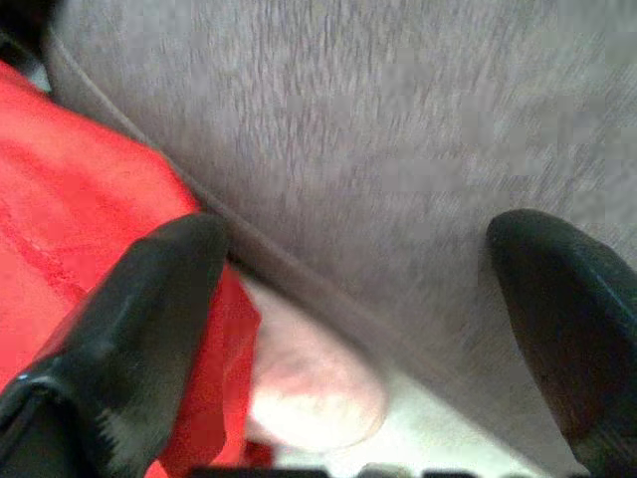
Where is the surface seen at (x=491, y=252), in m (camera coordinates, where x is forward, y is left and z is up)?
(0.105, -0.046, -0.005)

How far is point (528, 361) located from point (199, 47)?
135 millimetres

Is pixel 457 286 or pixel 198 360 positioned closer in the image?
pixel 198 360

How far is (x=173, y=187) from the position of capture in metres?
0.128

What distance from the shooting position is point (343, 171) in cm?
11.9

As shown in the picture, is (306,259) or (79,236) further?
(306,259)

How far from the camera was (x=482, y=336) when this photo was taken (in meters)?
0.112

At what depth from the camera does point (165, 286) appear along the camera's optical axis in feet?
0.220

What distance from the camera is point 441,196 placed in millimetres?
109

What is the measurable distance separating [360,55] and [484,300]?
0.077 metres

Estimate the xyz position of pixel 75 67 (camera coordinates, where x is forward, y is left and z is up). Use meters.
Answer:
(0.163, 0.097, 0.067)

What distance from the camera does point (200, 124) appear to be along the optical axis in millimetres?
136

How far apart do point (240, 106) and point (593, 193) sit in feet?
0.337

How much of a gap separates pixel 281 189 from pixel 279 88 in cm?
3.1

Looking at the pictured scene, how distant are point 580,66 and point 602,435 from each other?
0.263 ft

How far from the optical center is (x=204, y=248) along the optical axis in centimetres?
8.7

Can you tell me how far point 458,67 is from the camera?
0.103m

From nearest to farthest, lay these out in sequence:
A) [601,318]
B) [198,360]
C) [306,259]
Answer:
1. [601,318]
2. [198,360]
3. [306,259]

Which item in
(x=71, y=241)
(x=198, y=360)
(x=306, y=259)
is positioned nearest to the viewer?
(x=198, y=360)

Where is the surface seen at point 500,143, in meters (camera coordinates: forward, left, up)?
(0.103, -0.048, 0.023)

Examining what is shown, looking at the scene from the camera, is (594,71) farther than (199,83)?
No

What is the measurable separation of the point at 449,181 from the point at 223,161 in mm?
73

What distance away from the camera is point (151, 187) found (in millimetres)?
124
